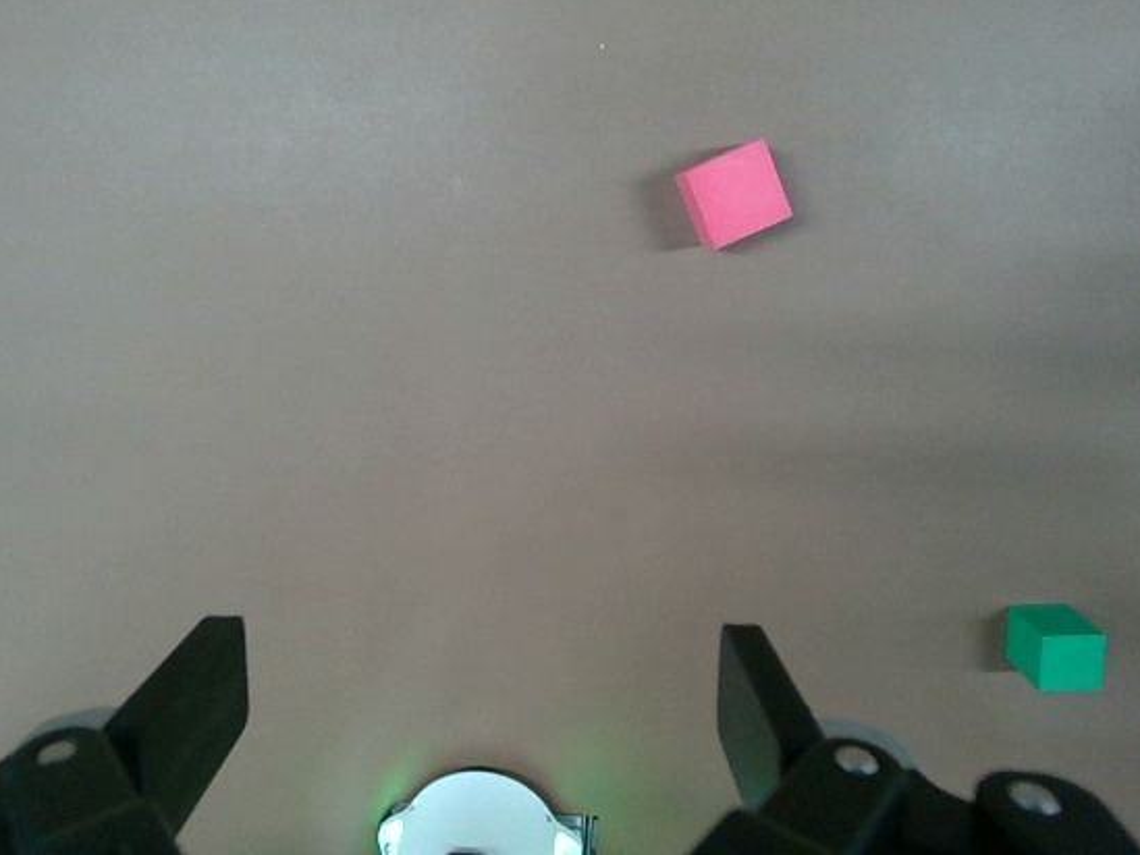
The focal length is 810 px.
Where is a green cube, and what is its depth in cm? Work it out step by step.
Position in the image: (1051, 644)
Endpoints: (1055, 604), (1055, 692)
Span in pixels = 692 - 604 = 88 px
True span ≈ 7.0 cm
Depth = focal length · true span / span in pixels = 810 · 7.0 / 88 = 64.4 cm
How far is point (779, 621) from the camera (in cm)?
69.5
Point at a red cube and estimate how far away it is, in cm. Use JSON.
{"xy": [734, 198], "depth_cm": 56.9}
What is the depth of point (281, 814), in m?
0.757
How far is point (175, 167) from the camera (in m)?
0.644
